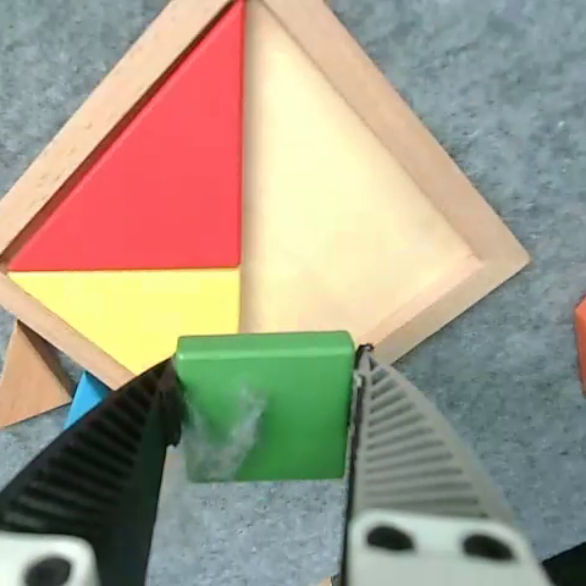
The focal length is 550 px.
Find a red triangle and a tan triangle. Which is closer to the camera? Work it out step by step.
Red triangle: at (160, 183), depth ~ 14.6 cm
Tan triangle: at (31, 380), depth ~ 17.7 cm
Compare the depths: 14.6 < 17.7
Answer: red triangle
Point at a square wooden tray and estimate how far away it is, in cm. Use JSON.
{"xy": [402, 139], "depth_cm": 14.3}
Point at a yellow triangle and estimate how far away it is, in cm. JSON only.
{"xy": [136, 311], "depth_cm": 16.4}
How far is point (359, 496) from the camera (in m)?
0.084
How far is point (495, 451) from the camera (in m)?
0.202
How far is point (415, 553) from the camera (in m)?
0.070
